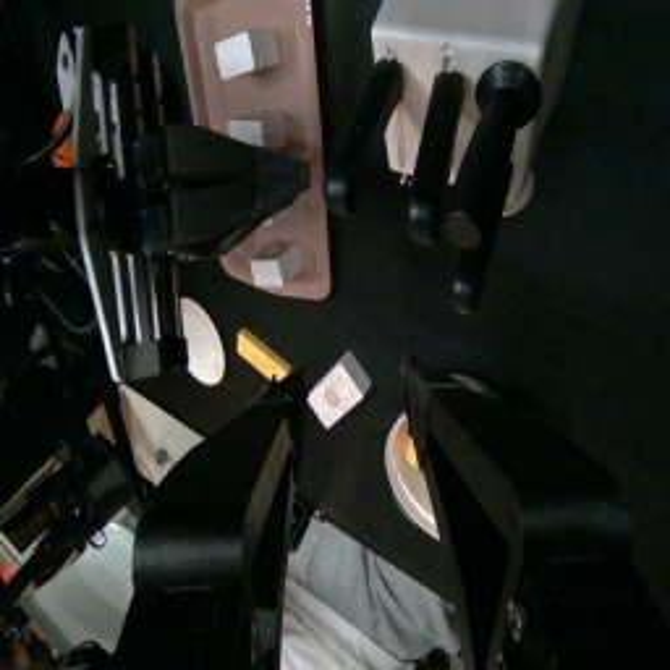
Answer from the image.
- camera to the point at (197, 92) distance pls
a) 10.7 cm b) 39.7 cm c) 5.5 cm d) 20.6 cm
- b
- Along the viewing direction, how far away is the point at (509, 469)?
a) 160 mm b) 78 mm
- b
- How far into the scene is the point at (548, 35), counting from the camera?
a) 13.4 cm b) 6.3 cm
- a
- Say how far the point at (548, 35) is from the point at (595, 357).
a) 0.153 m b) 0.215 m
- b
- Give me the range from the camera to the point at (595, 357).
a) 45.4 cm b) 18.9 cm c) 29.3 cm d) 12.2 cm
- c
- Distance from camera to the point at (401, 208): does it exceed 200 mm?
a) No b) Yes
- b
